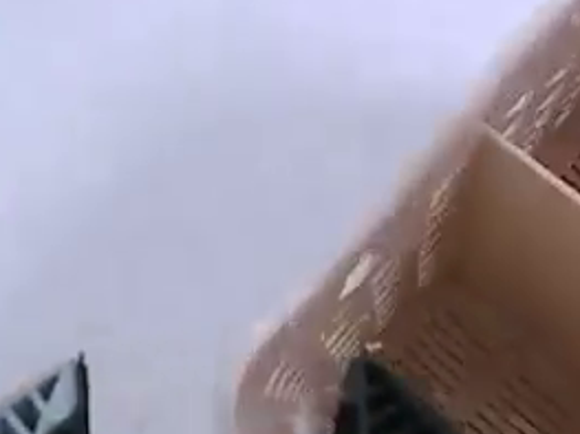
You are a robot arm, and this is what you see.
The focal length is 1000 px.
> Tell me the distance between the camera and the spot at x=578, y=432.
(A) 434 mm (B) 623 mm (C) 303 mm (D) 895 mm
C
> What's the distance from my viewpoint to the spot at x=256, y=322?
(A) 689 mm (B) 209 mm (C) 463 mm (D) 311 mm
D
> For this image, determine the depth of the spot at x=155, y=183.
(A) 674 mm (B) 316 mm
B
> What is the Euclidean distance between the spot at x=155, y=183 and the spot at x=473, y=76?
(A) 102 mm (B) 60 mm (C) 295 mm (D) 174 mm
A
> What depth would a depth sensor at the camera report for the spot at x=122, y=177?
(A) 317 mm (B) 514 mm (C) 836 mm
A
